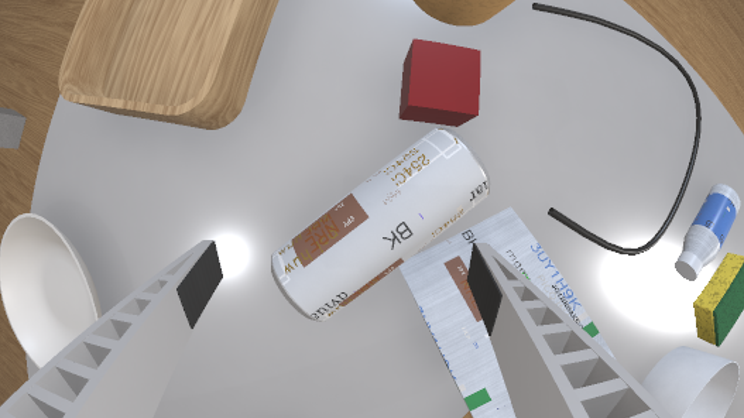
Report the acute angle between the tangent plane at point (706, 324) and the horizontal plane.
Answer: Around 89°.
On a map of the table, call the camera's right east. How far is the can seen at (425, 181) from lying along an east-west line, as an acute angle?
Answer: Around 37°.
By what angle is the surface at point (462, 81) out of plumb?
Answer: Around 90°.
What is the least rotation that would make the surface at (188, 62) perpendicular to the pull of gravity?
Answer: Around 0°.
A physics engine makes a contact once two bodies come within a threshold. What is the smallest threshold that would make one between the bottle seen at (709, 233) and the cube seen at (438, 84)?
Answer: Around 10.2 in.
